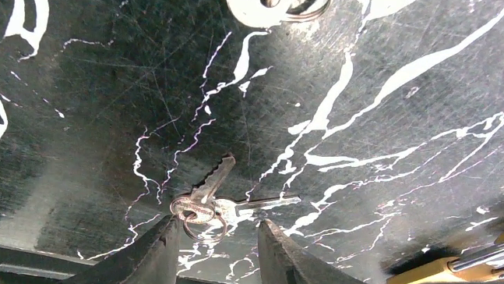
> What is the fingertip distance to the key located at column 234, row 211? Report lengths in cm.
roughly 1.2 centimetres
